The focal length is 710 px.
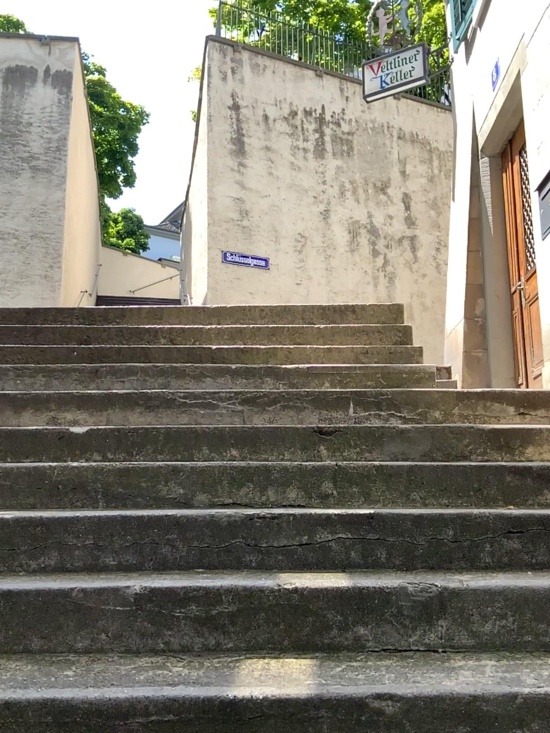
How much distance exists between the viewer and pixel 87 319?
13.7ft

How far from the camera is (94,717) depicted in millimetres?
1440

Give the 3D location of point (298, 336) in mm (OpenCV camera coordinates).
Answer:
(128, -161, 3837)

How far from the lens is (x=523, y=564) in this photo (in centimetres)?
204

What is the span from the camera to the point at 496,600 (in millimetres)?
1840

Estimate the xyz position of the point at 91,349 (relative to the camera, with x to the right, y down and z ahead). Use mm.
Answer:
(-947, -86, 3672)

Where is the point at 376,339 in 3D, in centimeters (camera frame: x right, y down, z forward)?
(54, -14, 381)

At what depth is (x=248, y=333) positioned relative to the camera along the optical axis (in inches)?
154

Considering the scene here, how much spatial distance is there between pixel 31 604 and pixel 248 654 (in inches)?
22.5

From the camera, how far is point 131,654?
1.68 m

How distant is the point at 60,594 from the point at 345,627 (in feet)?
2.39

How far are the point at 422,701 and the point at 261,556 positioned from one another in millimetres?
707

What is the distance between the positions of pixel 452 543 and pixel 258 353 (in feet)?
5.57

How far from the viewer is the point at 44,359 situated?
3526 millimetres

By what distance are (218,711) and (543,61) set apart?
461cm

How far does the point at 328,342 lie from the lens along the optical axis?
12.2ft

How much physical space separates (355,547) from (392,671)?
538 mm

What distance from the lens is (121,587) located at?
1.82 m
